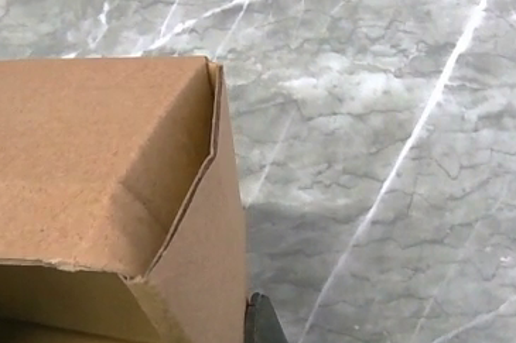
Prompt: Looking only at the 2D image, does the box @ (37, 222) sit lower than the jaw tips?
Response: No.

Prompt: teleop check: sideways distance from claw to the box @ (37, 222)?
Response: Approximately 2.5 centimeters to the left.

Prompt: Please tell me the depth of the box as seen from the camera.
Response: The camera is 7.6 centimeters from the box.

